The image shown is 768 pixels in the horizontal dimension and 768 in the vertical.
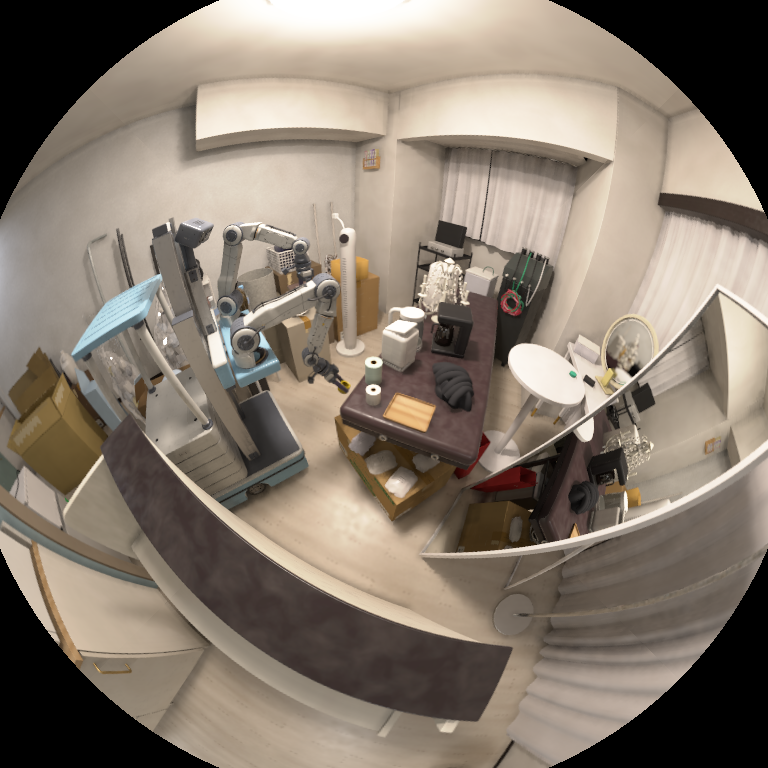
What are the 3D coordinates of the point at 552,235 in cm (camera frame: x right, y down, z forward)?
(135.0, -119.0, 145.3)

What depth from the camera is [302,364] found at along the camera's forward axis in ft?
5.92

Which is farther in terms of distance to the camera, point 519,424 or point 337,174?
point 337,174

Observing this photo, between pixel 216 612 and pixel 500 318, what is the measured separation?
2.33m

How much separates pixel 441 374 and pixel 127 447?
1.09 m

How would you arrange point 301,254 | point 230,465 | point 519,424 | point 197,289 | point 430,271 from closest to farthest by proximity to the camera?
1. point 197,289
2. point 301,254
3. point 230,465
4. point 519,424
5. point 430,271

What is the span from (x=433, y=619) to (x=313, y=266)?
2.62 meters

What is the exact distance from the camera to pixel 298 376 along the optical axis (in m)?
1.85

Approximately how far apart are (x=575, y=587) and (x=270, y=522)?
1639 mm

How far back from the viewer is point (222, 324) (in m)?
1.02

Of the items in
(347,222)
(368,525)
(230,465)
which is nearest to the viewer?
(230,465)

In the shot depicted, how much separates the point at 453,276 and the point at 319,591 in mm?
1424

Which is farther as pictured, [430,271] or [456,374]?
[430,271]

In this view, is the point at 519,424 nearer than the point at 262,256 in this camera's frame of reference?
Yes

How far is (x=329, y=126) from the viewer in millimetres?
1200

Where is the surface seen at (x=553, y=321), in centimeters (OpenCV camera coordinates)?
(122.4, -45.1, 149.5)

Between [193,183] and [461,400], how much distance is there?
249.7 cm

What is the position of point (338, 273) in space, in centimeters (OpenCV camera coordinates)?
(-37.5, -91.1, 191.8)

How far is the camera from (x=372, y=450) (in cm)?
117.6

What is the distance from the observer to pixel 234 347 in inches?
28.96

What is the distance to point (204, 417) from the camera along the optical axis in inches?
30.87

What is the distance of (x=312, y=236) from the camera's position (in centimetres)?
223.4

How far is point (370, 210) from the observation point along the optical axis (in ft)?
7.08
